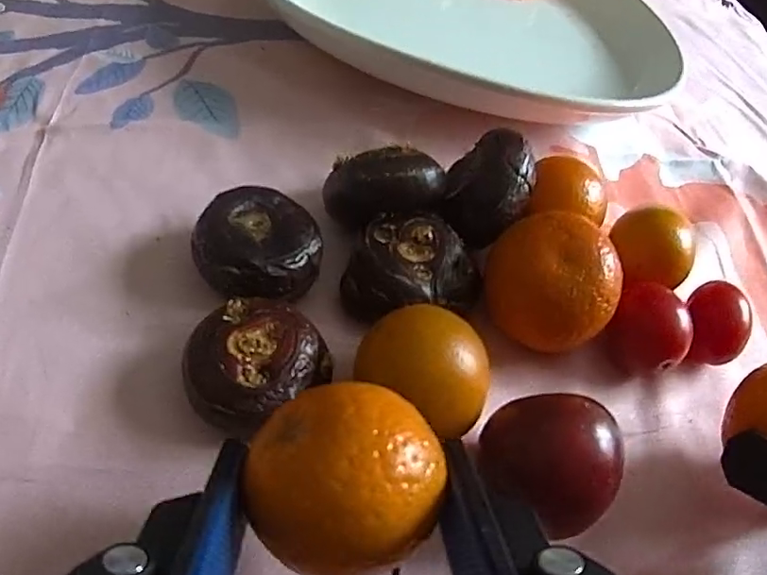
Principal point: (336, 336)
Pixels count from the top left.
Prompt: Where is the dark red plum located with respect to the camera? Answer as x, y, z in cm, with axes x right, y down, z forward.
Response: (5.1, 3.9, 13.1)

